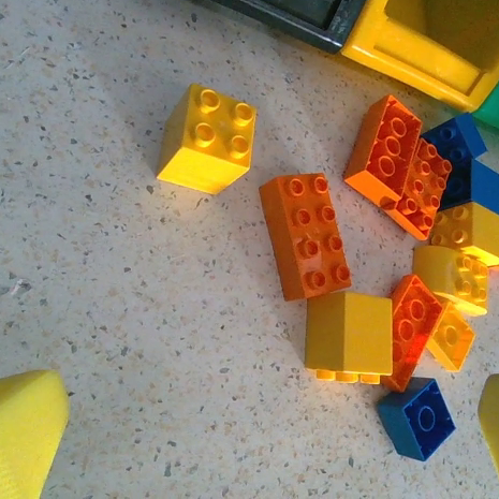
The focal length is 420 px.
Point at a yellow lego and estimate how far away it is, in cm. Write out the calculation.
Pixel: (349, 334)
Opposite edges: (306, 335), (392, 335)
Size in pixels = 392 − 306 = 86 px
Actual size ≈ 4.4 cm
Depth = focal length × actual size ÷ size in pixels = 420 × 4.4 ÷ 86 = 21.5 cm
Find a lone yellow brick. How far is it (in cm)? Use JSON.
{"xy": [206, 137], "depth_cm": 17.3}
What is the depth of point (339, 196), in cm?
25.6
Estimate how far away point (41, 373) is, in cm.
8.6
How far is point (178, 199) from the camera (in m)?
0.20
